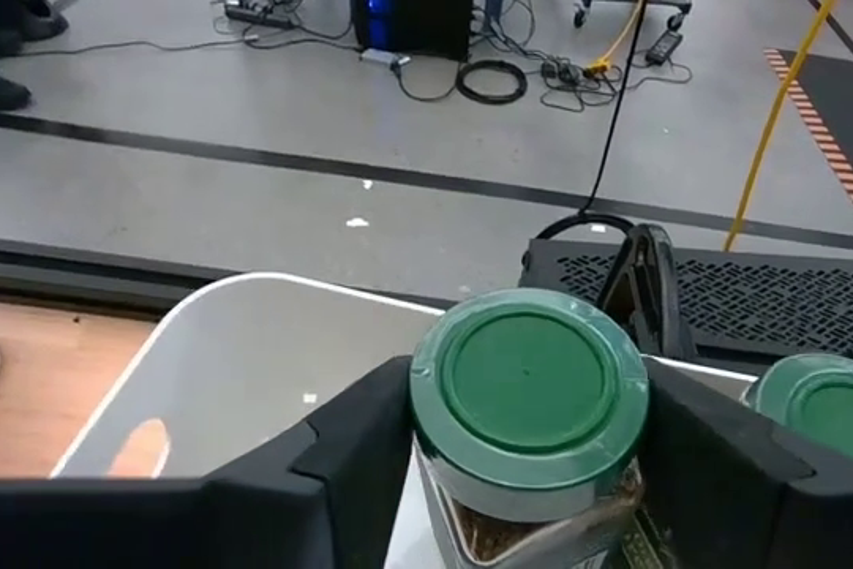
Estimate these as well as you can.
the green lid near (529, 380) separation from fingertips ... 1.7 cm
